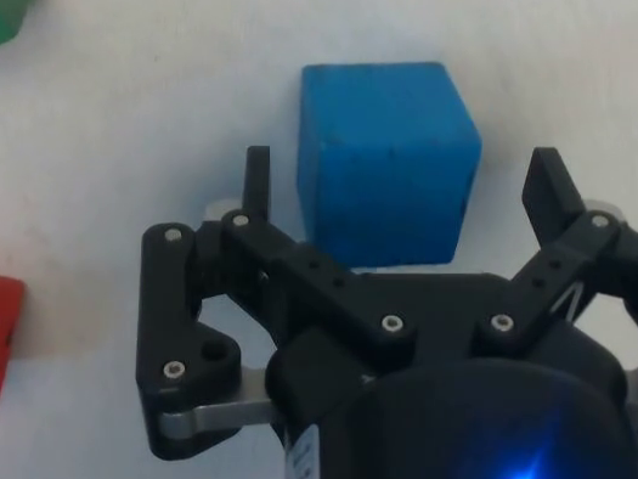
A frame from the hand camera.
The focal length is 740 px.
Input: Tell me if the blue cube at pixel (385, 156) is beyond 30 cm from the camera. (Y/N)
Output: N
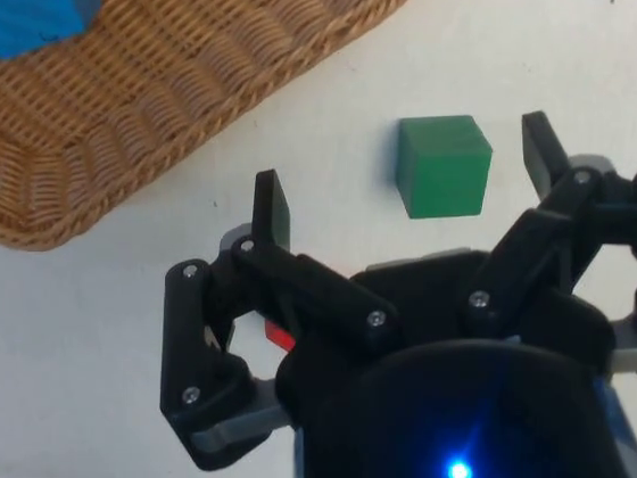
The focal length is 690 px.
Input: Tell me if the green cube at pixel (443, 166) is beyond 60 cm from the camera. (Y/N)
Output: N
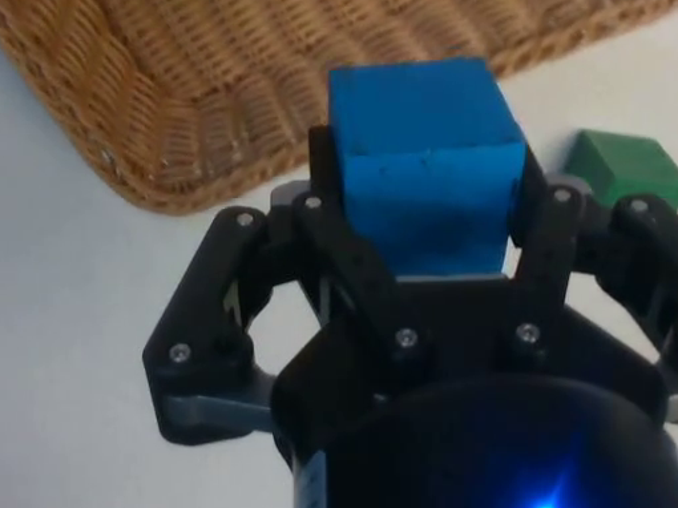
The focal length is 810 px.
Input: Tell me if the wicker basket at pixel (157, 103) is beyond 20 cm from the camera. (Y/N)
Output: Y
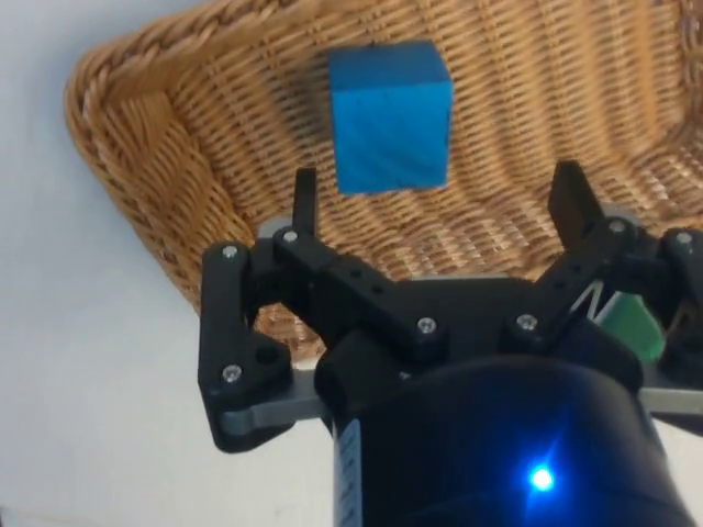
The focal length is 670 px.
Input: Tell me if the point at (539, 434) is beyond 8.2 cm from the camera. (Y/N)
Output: Y
